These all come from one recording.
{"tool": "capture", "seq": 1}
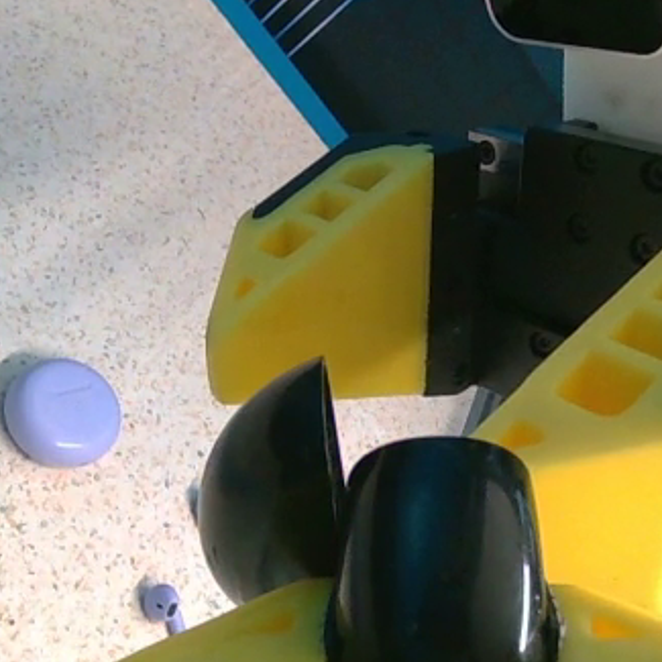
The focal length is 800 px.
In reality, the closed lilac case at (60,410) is 4.8cm wide.
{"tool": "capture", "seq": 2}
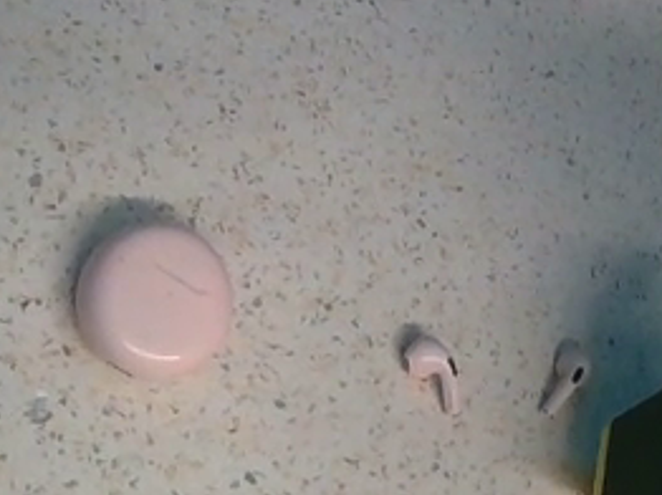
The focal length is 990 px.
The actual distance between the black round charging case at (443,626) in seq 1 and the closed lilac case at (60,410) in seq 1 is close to 31.1cm.
